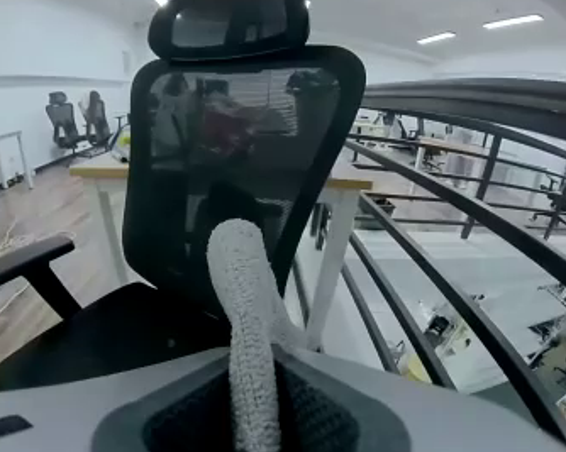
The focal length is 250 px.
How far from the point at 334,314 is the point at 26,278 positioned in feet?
3.517

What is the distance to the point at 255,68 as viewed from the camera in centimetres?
39.3

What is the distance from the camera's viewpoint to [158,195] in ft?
1.665

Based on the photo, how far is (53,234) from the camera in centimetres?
154.3

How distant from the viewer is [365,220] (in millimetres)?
1763

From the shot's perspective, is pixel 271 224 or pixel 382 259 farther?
pixel 382 259

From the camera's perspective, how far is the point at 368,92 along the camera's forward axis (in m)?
0.843

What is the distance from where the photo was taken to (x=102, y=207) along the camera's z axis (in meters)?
0.627

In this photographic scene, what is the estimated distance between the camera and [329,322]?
1034mm

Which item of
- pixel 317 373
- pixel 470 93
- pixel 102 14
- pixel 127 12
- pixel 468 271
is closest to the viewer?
pixel 317 373

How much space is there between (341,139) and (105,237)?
0.705m

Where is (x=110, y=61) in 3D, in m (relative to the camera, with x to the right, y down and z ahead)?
(-3.440, -3.360, 3.967)

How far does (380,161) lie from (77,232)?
2.096 meters

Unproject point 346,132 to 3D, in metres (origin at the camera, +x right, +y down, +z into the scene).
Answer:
(0.093, -0.135, 0.354)

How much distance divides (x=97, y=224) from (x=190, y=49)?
1.800 ft

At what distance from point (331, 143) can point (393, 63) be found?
623.2cm

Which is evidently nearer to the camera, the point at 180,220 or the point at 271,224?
the point at 271,224

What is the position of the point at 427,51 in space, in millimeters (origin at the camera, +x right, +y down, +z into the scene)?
(3130, -3659, 4432)

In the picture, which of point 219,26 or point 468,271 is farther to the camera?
point 468,271

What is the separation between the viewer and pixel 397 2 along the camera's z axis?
124.24 inches

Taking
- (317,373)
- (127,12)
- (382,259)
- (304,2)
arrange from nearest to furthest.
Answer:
1. (317,373)
2. (304,2)
3. (382,259)
4. (127,12)

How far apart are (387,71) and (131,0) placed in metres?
5.464

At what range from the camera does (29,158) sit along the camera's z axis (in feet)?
8.650
